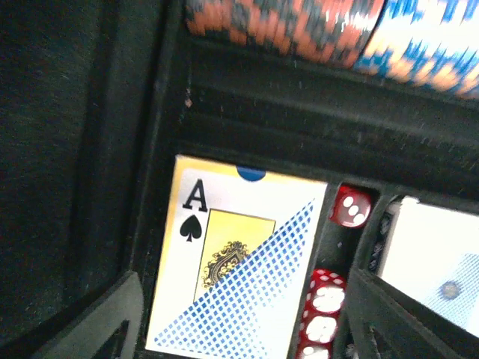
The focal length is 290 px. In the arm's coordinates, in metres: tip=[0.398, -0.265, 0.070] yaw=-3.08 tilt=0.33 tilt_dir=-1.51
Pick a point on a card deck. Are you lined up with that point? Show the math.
Card deck: pixel (228, 209)
Where the gripper would land: (244, 253)
Error right in the picture ~ -0.007 m
Error up in the picture ~ 0.020 m
Picture right, in the arm's axes = (cos(yaw), sin(yaw)) = (cos(-3.08), sin(-3.08)) = (-0.998, -0.062)
Picture up, in the arm's axes = (-sin(yaw), cos(yaw)) = (0.062, -0.998)
Move = error right * picture right + error up * picture up = -0.007 * (-0.998, -0.062) + 0.020 * (0.062, -0.998) = (0.008, -0.020) m
New position = tip + move = (0.398, -0.265) + (0.008, -0.020) = (0.406, -0.285) m
Distance to move = sqrt(0.008**2 + (-0.020)**2) = 0.022 m
Lined up (within 0.02 m)? 0.022 >= 0.02, so no
